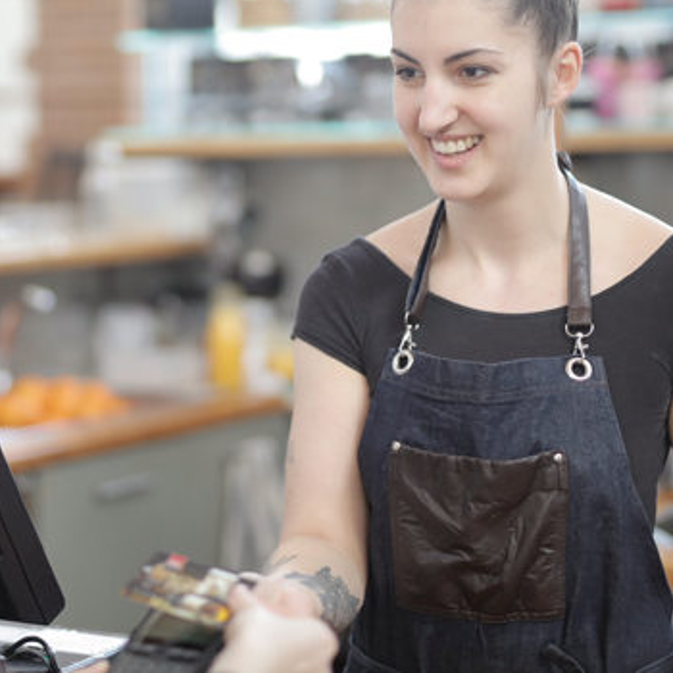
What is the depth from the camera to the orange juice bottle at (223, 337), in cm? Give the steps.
Opposite edges: (225, 283), (225, 390)
Physical size across the line of sight ~ 31.7 cm
Size in the image = 390 - 283 = 107 px
Focal length ~ 1620 px
Depth = focal length * physical size / size in the image = 1620 * 31.7 / 107 = 479.9 cm
